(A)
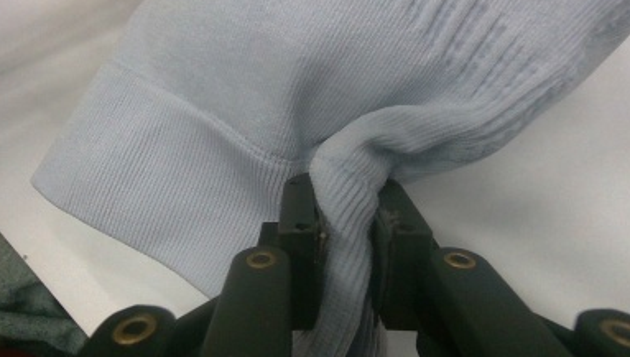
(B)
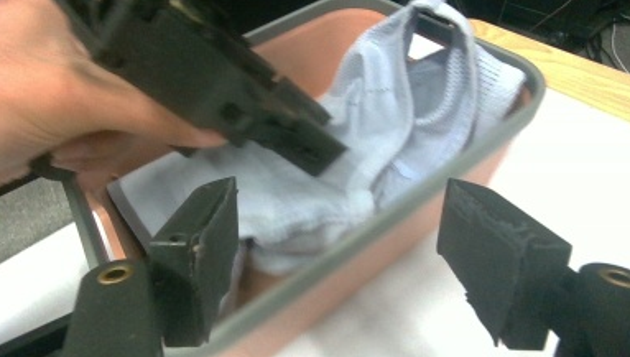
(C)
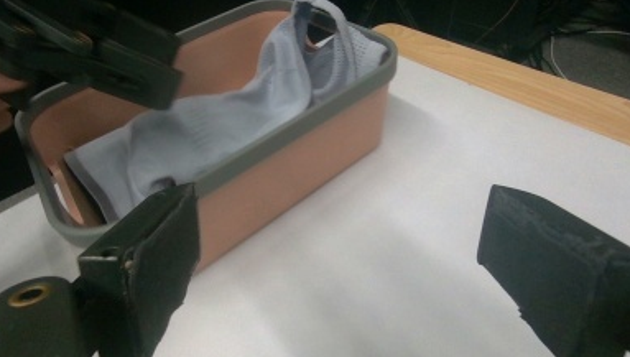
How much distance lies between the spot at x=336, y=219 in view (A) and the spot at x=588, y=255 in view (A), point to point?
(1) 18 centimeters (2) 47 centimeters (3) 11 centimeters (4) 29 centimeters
(3) 11 centimeters

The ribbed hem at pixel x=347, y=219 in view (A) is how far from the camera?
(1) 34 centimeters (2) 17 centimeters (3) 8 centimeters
(3) 8 centimeters

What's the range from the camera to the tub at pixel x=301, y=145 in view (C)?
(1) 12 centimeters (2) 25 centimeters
(2) 25 centimeters

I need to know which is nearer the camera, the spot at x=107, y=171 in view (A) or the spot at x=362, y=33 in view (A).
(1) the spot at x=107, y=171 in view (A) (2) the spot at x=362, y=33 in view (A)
(2) the spot at x=362, y=33 in view (A)

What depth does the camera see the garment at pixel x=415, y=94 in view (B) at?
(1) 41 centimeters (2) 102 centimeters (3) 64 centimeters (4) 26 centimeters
(4) 26 centimeters

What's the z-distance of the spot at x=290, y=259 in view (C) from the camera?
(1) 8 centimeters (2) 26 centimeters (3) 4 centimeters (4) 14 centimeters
(2) 26 centimeters

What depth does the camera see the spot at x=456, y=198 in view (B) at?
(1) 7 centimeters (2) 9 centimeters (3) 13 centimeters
(2) 9 centimeters

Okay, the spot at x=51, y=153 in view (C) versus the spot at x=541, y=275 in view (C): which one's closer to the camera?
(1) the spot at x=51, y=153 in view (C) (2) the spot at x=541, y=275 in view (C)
(2) the spot at x=541, y=275 in view (C)

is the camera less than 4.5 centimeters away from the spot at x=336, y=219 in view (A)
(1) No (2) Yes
(1) No

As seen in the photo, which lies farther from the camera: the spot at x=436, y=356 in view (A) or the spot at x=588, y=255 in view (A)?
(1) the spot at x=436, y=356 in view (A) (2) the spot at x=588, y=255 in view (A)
(2) the spot at x=588, y=255 in view (A)

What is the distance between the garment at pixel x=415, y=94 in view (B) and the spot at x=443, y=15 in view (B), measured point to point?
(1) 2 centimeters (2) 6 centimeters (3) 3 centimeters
(2) 6 centimeters

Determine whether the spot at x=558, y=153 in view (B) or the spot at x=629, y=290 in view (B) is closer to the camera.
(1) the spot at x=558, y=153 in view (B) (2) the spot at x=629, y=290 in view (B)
(2) the spot at x=629, y=290 in view (B)

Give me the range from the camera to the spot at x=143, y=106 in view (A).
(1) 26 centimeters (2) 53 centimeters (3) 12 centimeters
(3) 12 centimeters

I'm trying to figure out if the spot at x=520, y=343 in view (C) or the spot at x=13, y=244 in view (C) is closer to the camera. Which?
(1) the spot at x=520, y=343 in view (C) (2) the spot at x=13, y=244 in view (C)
(1) the spot at x=520, y=343 in view (C)

